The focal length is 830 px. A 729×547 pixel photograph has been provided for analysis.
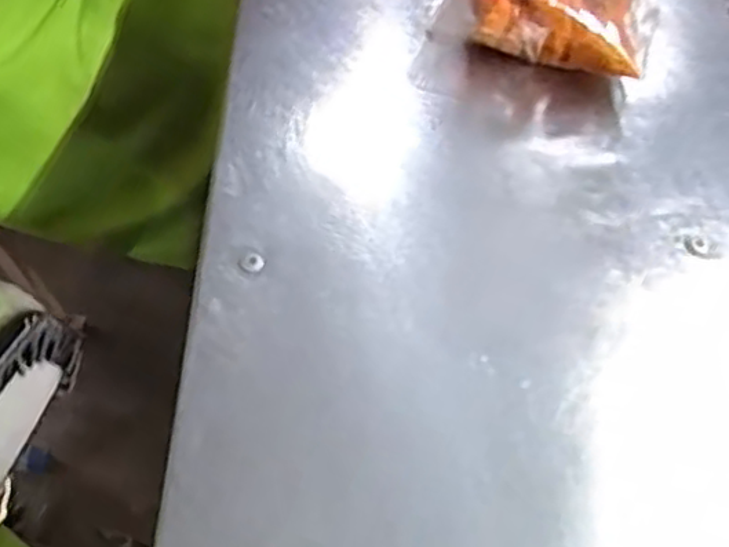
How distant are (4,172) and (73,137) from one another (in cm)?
7.4

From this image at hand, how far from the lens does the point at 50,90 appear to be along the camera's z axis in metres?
0.59

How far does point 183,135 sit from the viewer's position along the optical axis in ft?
2.19

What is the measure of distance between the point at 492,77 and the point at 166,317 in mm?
960

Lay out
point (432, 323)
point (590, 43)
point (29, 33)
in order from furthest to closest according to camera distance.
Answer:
point (29, 33) > point (432, 323) > point (590, 43)

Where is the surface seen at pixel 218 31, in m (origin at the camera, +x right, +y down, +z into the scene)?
(-0.124, -0.204, 0.698)

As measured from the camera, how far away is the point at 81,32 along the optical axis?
632mm

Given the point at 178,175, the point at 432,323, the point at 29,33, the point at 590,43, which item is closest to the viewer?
the point at 590,43

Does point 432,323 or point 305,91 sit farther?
point 432,323

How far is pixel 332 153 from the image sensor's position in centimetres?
41.7

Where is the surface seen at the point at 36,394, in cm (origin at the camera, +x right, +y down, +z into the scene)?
(-8.4, 3.1, 20.2)

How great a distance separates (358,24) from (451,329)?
0.532ft

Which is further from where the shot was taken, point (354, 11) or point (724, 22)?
point (724, 22)

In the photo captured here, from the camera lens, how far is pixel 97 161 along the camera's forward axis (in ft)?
2.18

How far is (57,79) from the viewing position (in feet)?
1.96

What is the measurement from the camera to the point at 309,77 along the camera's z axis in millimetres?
400

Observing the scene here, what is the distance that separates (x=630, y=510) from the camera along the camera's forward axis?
444 millimetres

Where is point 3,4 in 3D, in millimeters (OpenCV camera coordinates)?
(-260, -194, 579)

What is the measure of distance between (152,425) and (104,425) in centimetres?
7.0

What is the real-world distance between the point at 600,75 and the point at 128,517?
2.030 ft

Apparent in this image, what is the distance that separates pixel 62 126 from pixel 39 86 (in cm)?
3.3

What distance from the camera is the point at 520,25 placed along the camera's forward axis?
0.40m
